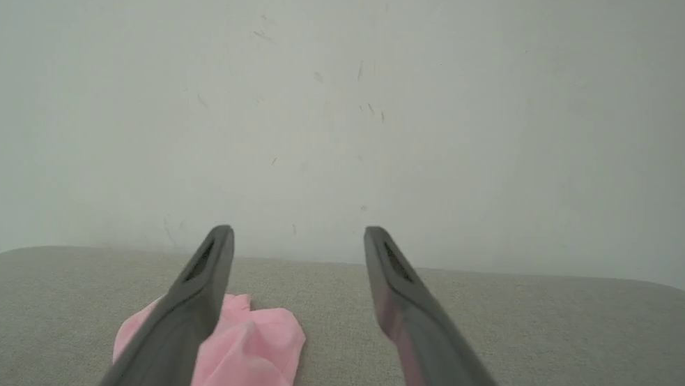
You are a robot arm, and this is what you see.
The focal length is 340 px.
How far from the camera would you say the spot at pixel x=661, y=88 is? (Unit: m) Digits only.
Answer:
0.487
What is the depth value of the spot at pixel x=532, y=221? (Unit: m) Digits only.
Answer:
0.572
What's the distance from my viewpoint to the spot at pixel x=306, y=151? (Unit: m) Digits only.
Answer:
0.566
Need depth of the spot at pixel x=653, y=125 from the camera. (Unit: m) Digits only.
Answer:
0.506
